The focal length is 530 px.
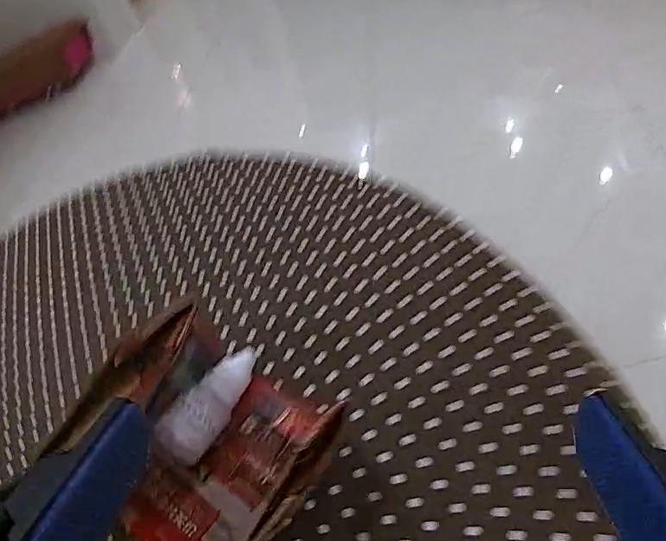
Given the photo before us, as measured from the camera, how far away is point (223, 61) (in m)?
2.364

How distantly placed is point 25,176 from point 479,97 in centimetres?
203.6

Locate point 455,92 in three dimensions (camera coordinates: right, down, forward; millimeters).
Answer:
(402, -591, 1683)

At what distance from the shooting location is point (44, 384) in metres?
0.289

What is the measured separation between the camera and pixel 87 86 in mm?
2765

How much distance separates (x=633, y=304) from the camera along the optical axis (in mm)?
1015

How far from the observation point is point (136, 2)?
12.305 ft

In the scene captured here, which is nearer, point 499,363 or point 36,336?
point 499,363

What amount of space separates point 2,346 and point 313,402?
238mm

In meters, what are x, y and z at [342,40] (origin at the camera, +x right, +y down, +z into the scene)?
(0.033, -0.987, 2.161)

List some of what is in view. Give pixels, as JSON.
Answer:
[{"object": "red box", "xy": [221, 460]}]

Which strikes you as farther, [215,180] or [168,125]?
[168,125]

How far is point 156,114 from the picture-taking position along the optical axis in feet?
7.147

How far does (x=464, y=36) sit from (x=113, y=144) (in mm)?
1516

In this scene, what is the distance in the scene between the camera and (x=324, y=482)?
0.688 feet

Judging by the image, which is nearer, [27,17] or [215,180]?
[215,180]

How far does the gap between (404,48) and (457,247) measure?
1935mm

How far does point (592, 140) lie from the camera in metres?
1.370
